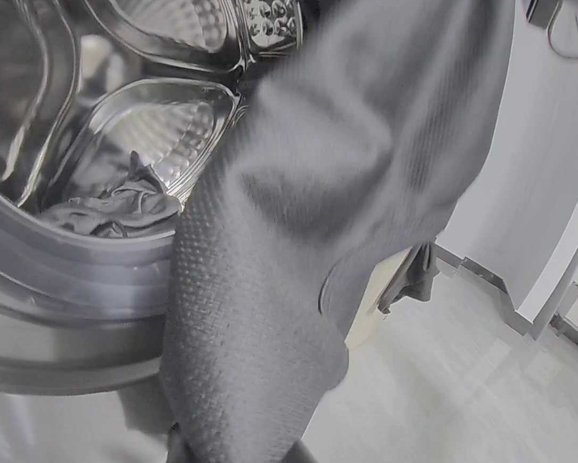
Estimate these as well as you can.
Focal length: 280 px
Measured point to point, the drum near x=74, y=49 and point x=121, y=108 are 4 in apart.
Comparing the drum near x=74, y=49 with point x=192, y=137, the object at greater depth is point x=192, y=137.
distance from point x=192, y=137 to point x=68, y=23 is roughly 11 in
